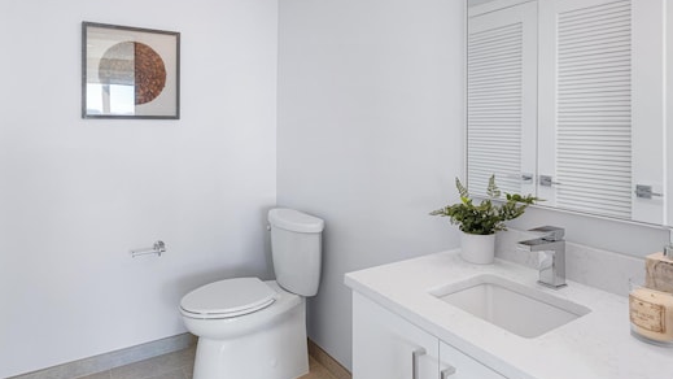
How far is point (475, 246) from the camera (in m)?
1.301
